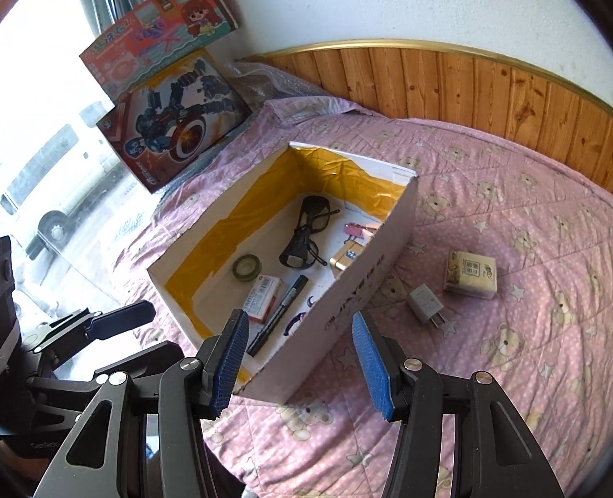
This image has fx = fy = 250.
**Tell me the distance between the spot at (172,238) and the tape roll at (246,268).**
9.7 inches

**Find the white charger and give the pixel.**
(425,306)

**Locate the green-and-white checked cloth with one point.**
No green-and-white checked cloth visible

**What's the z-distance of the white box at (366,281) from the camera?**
10.4 inches

